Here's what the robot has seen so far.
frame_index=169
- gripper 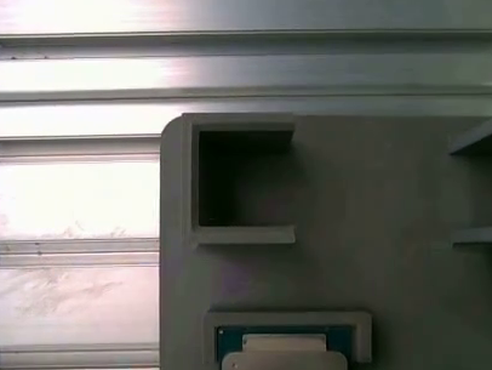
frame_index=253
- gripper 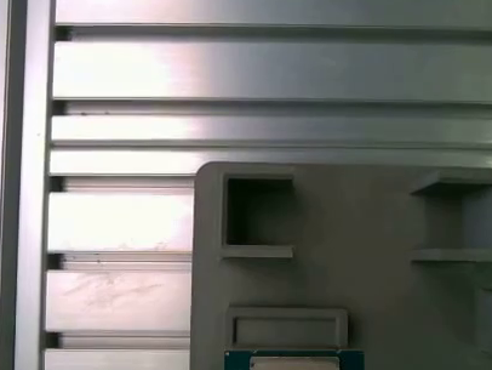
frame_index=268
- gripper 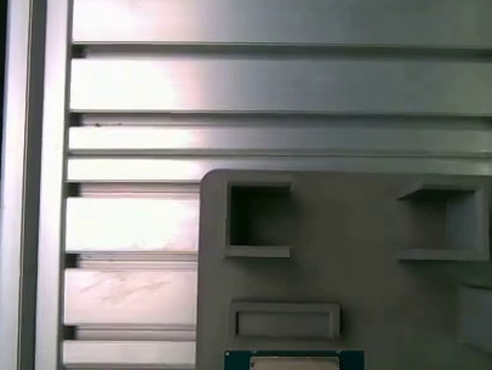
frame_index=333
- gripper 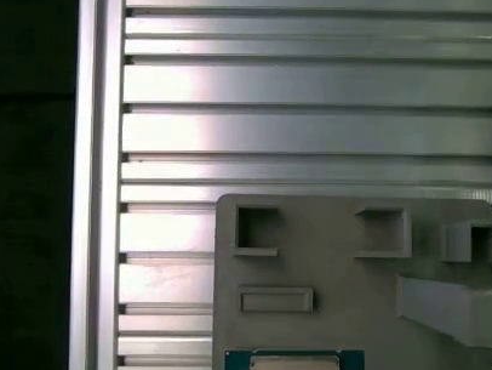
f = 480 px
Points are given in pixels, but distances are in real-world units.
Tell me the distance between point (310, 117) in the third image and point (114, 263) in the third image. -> 138 mm
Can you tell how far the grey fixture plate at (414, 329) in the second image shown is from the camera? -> 230 mm
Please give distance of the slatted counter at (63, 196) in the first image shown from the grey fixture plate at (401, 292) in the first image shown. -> 133 mm
